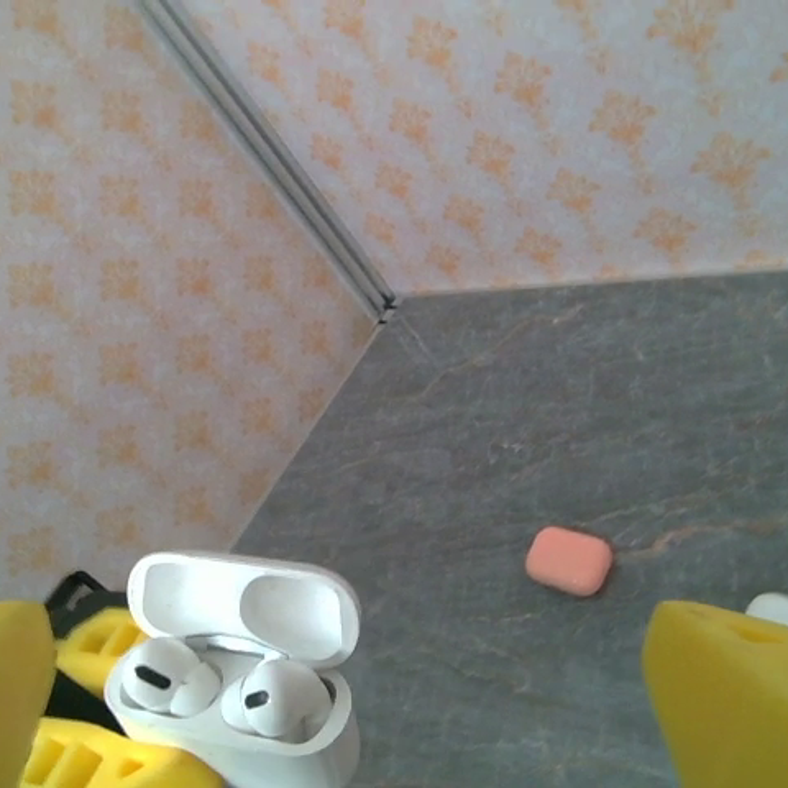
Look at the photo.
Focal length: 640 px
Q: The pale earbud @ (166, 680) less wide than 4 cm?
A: Yep
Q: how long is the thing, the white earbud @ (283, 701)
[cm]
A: It's about 2.3 cm long.
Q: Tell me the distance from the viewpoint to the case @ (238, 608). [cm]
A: It's roughly 14.9 cm from the lens.
